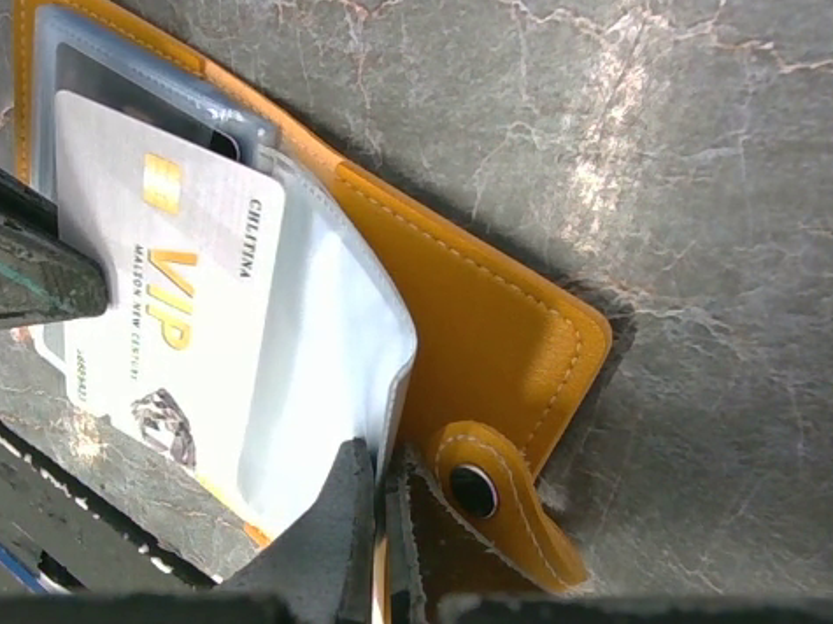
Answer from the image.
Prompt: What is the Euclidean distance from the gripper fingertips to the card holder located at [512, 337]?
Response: 0.038 m

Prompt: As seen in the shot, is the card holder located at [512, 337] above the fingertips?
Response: yes

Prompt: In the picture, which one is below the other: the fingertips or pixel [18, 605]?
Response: pixel [18, 605]

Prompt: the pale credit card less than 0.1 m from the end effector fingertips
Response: yes

